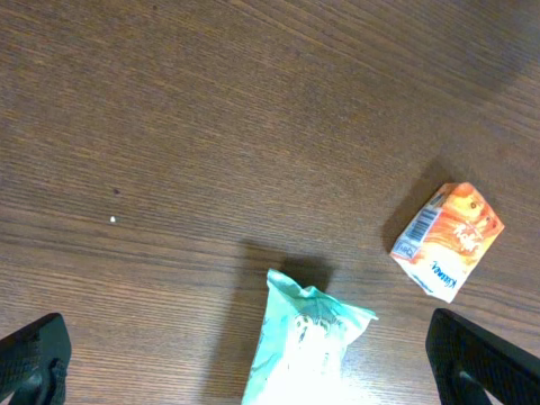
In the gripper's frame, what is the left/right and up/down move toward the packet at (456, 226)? It's 0.148m right and 0.057m down.
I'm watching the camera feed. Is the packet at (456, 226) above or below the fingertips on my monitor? The packet at (456, 226) appears above the fingertips in the picture.
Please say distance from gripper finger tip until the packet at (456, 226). 0.222m in a straight line.
